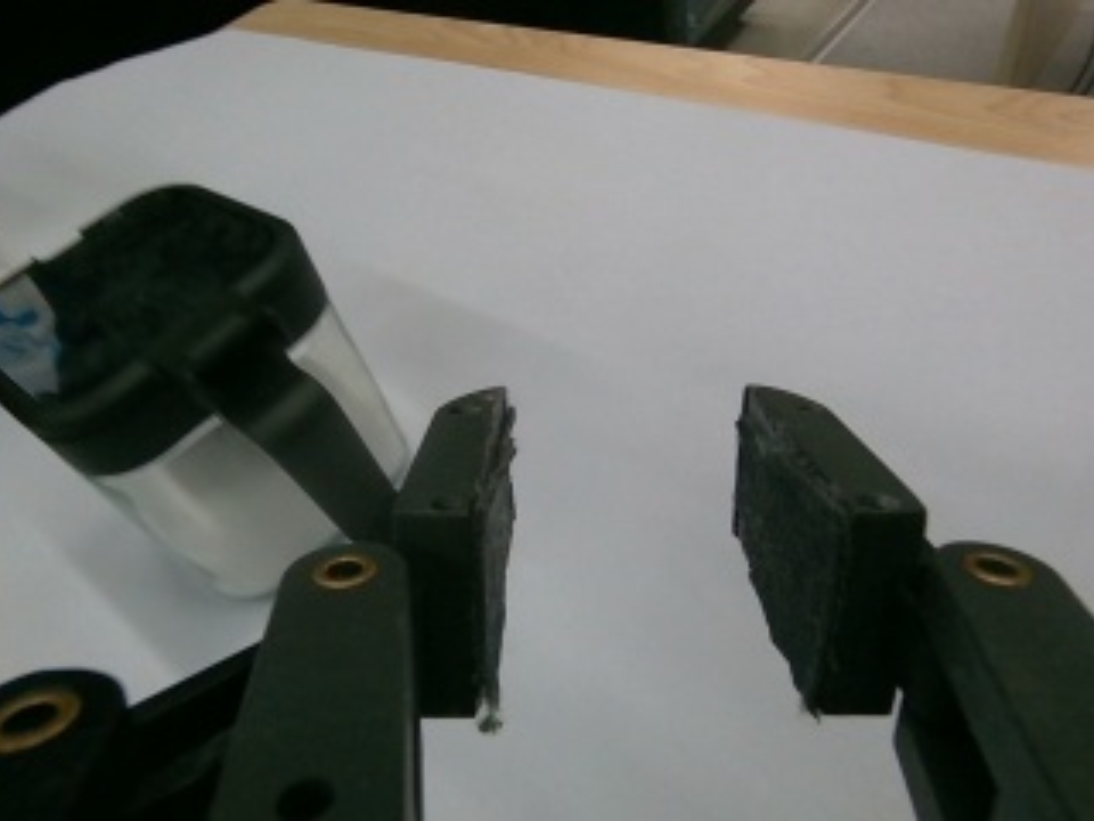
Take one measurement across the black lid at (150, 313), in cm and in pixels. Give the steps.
Real size: about 7.2 cm
Endpoints: (14, 416), (276, 219)
Size in pixels = sqrt((276 - 14)^2 + (416 - 219)^2) = 328 px
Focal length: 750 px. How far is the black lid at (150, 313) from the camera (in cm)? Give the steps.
Distance = focal length * real size / size in pixels = 750 * 7.2 / 328 = 16.5 cm
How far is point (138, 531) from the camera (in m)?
0.242
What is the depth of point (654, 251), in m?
0.287
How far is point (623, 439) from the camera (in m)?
0.230
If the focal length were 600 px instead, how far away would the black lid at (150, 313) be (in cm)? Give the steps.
Distance = focal length * real size / size in pixels = 600 * 7.2 / 328 = 13.2 cm
